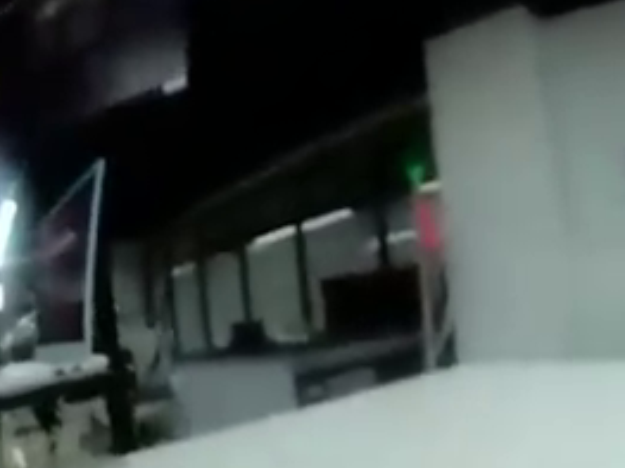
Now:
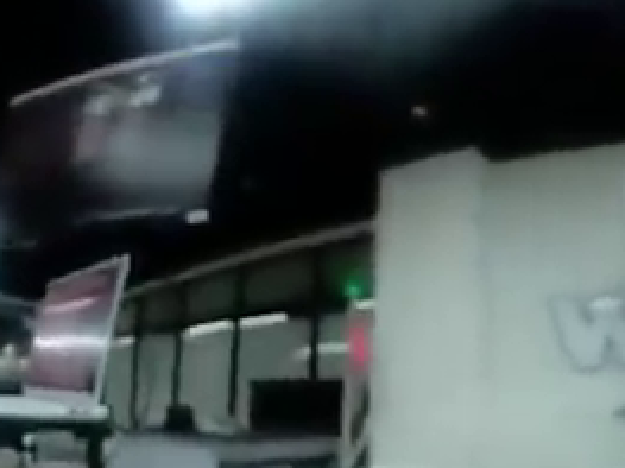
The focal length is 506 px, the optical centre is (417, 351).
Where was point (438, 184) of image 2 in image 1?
[489, 44]
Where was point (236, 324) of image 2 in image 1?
[299, 228]
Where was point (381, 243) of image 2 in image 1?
[437, 118]
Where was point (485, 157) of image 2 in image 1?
[535, 15]
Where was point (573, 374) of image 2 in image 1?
out of view
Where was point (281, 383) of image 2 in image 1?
[354, 279]
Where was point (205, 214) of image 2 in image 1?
[187, 90]
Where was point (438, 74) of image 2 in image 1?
out of view
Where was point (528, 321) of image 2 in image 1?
[610, 182]
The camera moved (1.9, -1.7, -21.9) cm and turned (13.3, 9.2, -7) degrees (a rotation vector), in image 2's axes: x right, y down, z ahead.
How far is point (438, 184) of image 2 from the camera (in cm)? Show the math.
Same point in image 1: (489, 44)
Lens distortion: too large to triangulate
Depth ≈ 316.5 cm
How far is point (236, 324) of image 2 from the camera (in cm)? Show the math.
Same point in image 1: (299, 228)
Lens distortion: too large to triangulate
Depth ≈ 429.6 cm
